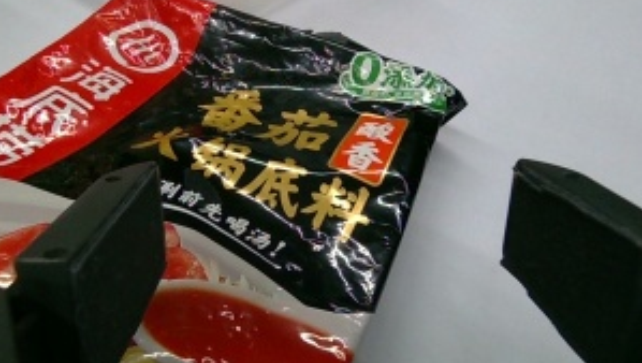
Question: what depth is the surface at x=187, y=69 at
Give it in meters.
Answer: 0.173 m from the camera.

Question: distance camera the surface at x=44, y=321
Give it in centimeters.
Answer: Maybe 6.0 cm.

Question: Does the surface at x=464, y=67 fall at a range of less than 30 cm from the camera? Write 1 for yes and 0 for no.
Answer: 1

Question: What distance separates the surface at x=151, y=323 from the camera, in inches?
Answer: The camera is 3.8 in from the surface at x=151, y=323.

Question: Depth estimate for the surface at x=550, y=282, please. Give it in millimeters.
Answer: 84 mm.

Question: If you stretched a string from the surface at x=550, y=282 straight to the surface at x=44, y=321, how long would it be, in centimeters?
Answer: Around 7.9 cm, point to point.

